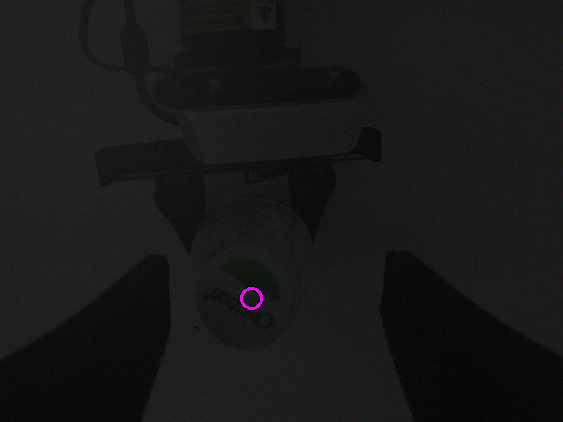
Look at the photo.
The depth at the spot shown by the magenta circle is 0.137 m.
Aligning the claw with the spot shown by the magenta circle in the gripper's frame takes 0.009 m to the left and 0.013 m down.
